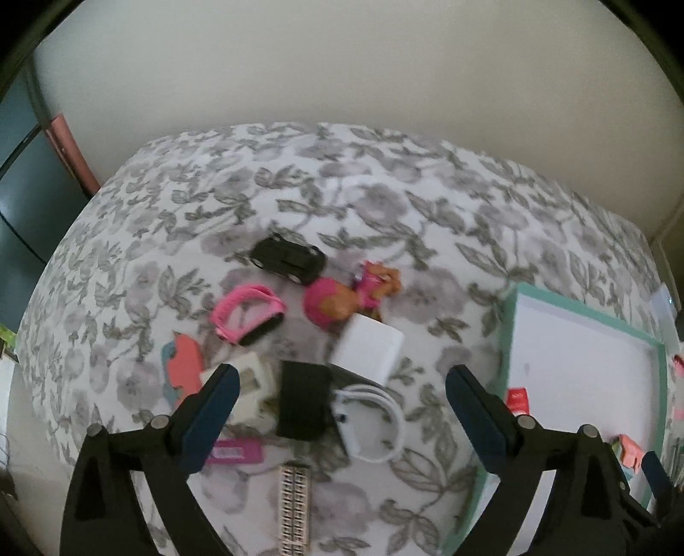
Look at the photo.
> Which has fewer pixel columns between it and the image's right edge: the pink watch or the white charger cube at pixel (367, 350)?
the white charger cube
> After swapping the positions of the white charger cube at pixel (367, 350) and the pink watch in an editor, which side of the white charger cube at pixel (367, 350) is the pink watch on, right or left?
right
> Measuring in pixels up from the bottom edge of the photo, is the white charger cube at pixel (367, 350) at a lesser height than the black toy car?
yes
